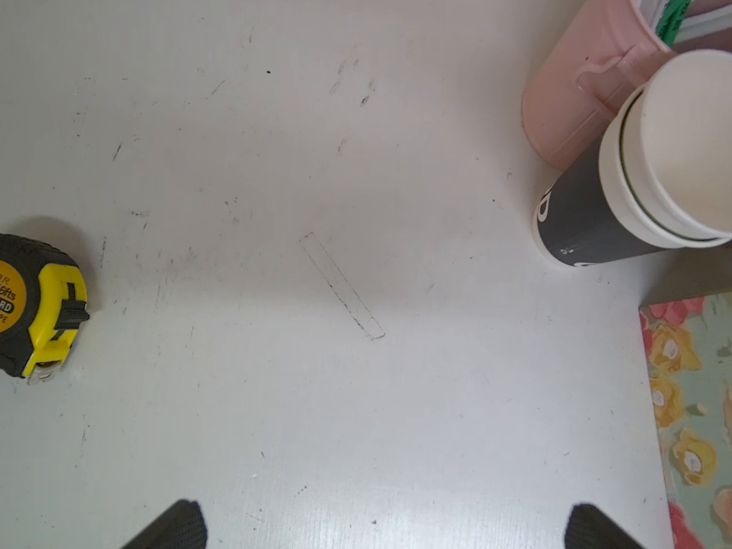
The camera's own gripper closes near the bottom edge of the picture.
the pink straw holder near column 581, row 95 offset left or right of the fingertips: right: 13 cm
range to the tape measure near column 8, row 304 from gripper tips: 26 cm
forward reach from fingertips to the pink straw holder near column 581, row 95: 21 cm
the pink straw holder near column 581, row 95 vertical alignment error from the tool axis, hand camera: up: 10 cm
